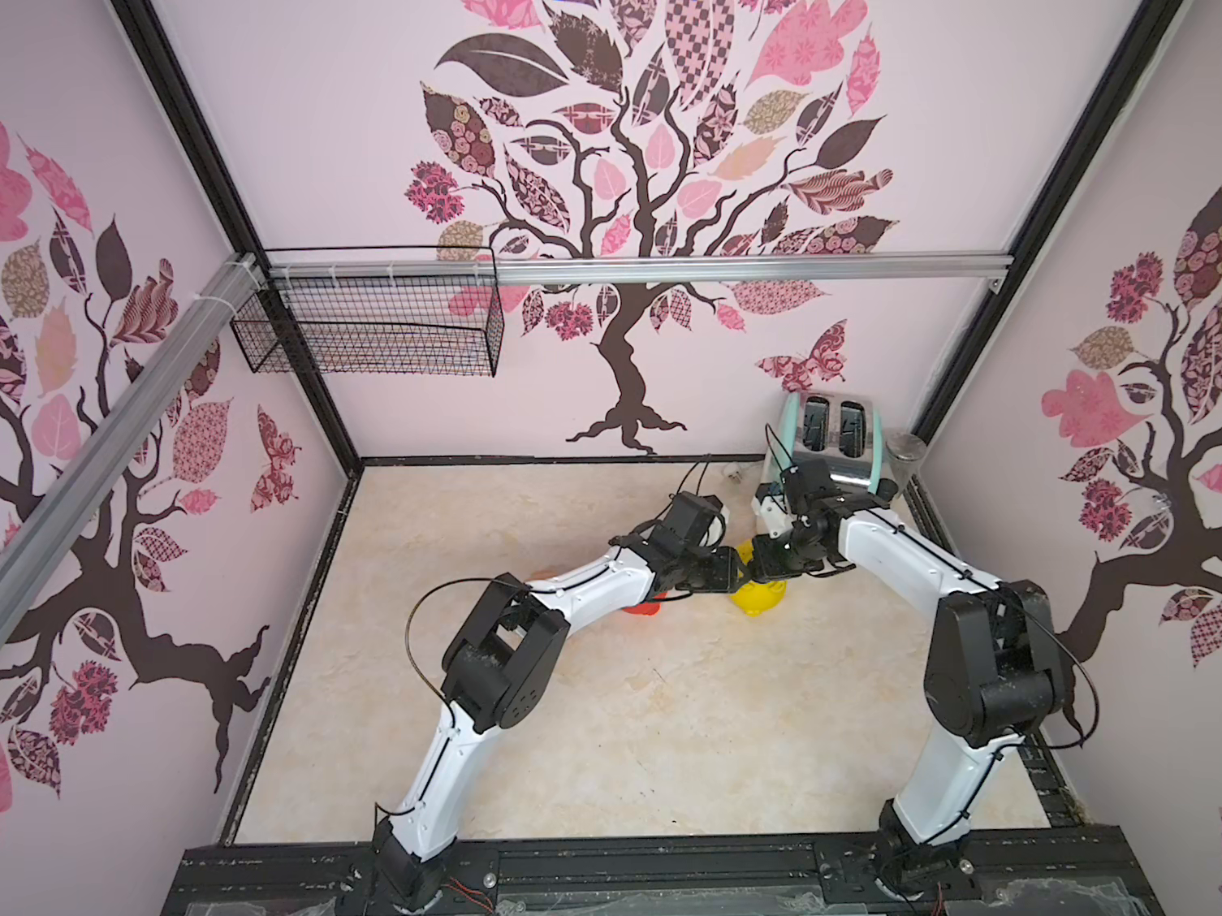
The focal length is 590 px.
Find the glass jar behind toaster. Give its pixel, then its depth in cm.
(901, 454), 104.4 cm
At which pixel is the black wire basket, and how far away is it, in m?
(279, 325), 0.992 m
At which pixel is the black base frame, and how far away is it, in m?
(1089, 905), 0.735 m
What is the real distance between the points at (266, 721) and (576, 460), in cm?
71.6
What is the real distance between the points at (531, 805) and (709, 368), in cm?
81.6
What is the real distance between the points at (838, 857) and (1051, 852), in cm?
29.4
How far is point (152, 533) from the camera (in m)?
0.731
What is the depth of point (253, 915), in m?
0.725
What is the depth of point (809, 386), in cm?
116.9
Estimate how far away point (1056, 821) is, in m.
0.814
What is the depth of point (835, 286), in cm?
100.6
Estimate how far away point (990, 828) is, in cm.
79.5
